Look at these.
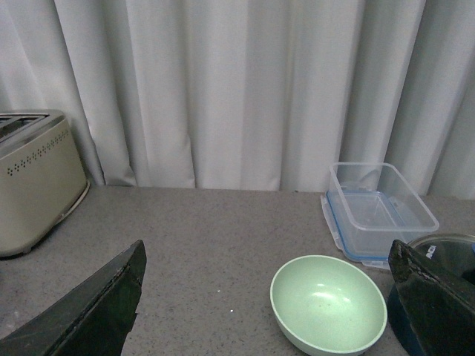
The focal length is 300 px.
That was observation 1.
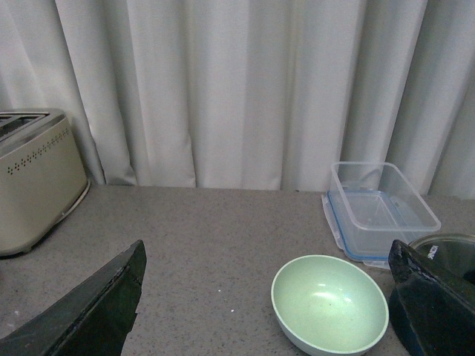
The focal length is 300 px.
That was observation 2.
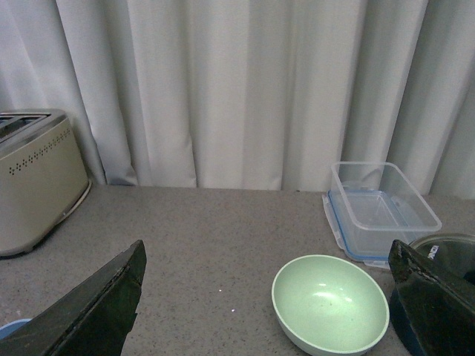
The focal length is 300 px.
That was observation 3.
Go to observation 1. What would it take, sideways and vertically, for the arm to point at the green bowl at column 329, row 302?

4.6 inches to the right and 11.0 inches down, roughly.

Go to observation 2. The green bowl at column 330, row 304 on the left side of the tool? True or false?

false

